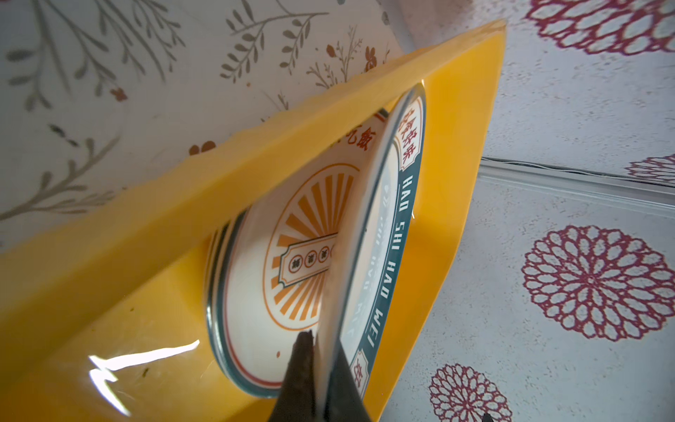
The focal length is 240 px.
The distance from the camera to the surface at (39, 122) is 3 inches.
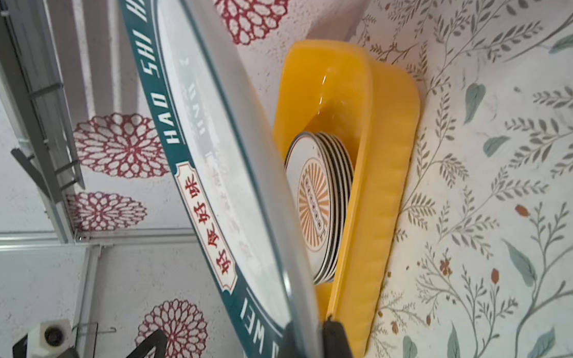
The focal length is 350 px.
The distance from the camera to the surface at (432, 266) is 12 inches.
